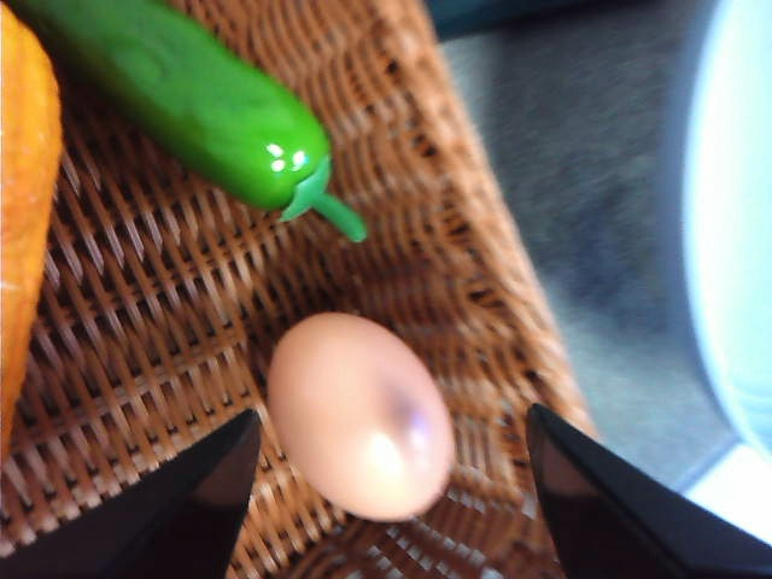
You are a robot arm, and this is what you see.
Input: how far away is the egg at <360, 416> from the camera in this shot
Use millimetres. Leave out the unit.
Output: 140
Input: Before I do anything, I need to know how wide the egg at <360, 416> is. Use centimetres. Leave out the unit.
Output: 6
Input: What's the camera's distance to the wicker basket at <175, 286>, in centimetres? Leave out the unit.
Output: 16
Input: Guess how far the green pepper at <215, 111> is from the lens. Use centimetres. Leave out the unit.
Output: 13
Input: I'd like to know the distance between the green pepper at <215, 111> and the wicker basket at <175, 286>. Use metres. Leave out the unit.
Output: 0.05
